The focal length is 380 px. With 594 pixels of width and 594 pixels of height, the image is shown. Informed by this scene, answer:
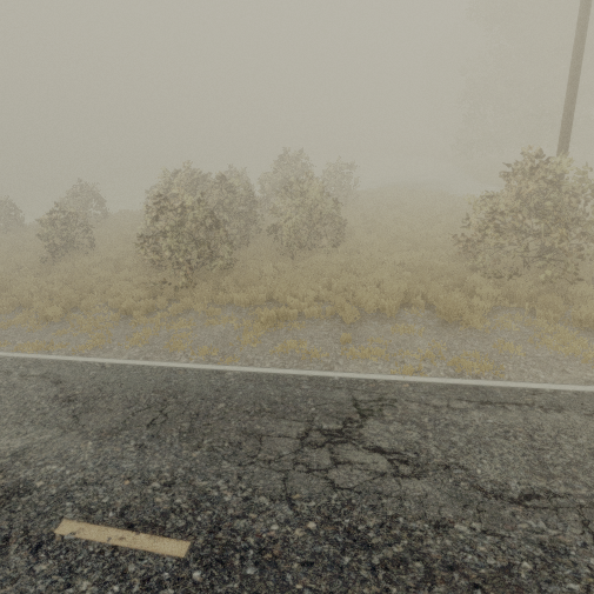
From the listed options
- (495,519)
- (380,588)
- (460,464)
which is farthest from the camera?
(460,464)

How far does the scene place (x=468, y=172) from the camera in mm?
32474

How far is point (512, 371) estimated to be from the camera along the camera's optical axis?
729 centimetres

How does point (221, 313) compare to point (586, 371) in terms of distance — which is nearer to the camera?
point (586, 371)

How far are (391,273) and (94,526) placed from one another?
995 cm

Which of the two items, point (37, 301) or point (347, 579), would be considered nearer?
point (347, 579)

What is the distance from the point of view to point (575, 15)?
24.8 metres

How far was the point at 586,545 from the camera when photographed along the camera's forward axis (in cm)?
416

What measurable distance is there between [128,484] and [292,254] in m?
10.4

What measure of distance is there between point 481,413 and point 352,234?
1162 cm

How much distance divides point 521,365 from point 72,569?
305 inches

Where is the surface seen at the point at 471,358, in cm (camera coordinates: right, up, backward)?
(356, -123, -781)

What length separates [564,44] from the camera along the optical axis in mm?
24384

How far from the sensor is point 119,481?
536 cm

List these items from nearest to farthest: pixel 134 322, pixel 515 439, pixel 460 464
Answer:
pixel 460 464, pixel 515 439, pixel 134 322

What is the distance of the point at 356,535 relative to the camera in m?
4.43

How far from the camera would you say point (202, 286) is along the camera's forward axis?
12.2 m

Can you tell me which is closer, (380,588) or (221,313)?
(380,588)

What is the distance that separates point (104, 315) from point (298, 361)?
21.5ft

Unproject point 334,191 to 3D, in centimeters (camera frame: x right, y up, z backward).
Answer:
(236, 669, -2335)
